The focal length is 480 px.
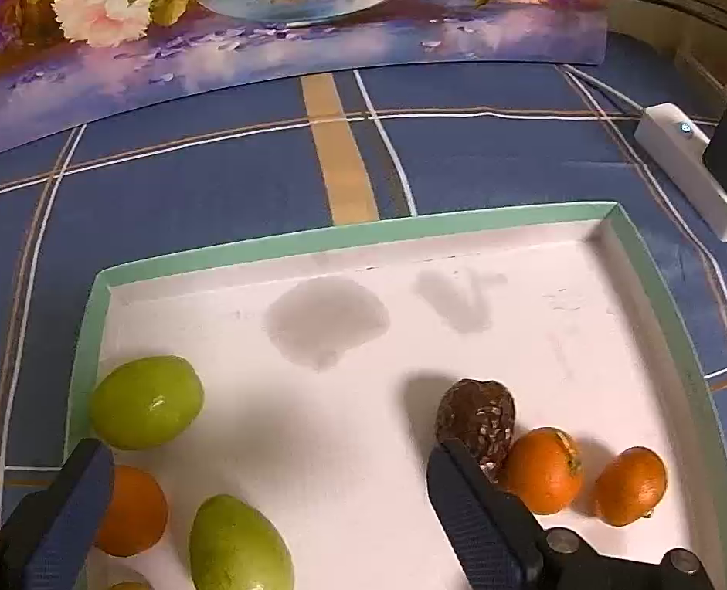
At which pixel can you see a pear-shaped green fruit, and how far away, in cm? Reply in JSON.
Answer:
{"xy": [240, 561], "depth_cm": 14.0}

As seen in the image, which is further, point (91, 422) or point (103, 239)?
point (103, 239)

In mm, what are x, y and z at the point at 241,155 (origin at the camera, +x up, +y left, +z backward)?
(94, 78, -298)

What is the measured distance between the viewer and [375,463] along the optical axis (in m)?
0.194

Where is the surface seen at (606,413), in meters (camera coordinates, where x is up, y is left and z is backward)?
(-0.055, -0.123, -0.207)

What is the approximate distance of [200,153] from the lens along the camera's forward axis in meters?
0.302

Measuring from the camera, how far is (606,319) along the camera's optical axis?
23.5 cm

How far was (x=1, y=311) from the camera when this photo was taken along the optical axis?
0.762 ft

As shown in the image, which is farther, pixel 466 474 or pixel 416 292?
pixel 416 292

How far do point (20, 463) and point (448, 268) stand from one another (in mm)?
249

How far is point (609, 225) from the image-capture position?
0.249m

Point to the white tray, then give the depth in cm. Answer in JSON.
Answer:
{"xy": [347, 236], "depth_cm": 23.3}

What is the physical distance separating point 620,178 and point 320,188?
0.216m

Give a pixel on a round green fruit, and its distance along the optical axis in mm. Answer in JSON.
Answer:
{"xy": [146, 402], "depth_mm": 173}

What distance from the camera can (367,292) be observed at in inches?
9.51

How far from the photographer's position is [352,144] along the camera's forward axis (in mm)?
299

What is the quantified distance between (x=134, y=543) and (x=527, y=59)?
0.451m

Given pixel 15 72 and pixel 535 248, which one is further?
pixel 15 72

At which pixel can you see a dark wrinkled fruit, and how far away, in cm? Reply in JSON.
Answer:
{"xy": [474, 422], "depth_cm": 17.7}

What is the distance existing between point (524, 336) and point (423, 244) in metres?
0.069

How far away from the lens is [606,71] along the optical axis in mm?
385
